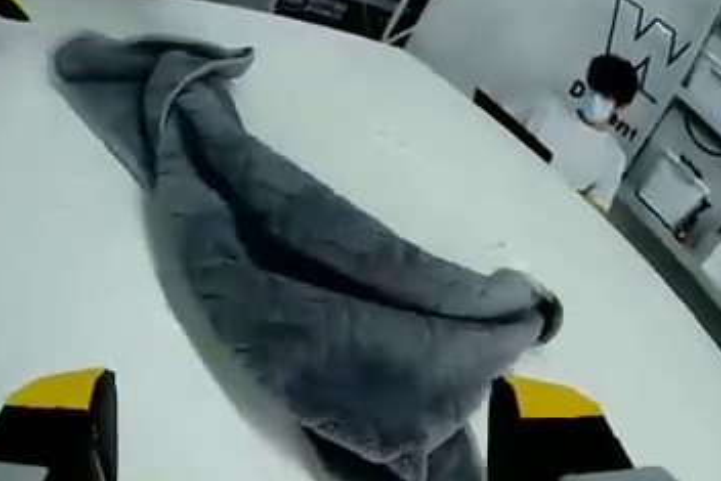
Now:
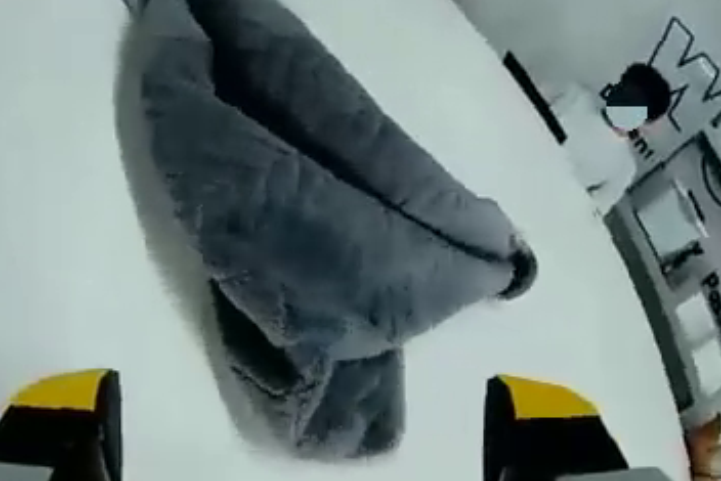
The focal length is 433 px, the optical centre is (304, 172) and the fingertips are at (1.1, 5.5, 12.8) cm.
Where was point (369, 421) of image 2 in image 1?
out of view
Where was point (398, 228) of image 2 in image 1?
[438, 328]
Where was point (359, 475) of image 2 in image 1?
out of view
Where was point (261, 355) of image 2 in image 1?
[367, 474]
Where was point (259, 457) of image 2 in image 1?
out of view
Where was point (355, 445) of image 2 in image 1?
out of view
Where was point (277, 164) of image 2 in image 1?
[329, 315]
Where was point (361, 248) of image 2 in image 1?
[414, 359]
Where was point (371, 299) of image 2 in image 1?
[434, 396]
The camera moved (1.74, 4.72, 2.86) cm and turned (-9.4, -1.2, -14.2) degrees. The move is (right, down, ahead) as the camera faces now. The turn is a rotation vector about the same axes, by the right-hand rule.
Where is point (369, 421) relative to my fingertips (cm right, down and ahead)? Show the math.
Match in image 1: out of view, so can't triangulate
Depth by eye ≈ 19.7 cm
Right of the camera ≈ 3.4 cm
Down from the camera ≈ 13.0 cm
From the fingertips = (right, down, depth) − fingertips = (3.4, 13.0, 19.7) − (1.1, 5.5, 12.8) = (2.3, 7.5, 6.9) cm
Between the fingers? no
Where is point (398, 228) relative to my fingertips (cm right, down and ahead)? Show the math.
Match in image 1: (438, 328)
Lens distortion: too large to triangulate
Depth by eye ≈ 24.4 cm
Right of the camera = (x − centre x) × depth / focal length = (398 − 304) × 24.4 / 433 = 5.3 cm
Down from the camera = (y − centre y) × depth / focal length = (228 − 172) × 24.4 / 433 = 3.2 cm
From the fingertips = (right, down, depth) − fingertips = (5.3, 3.2, 24.4) − (1.1, 5.5, 12.8) = (4.2, -2.3, 11.6) cm
Between the fingers? no
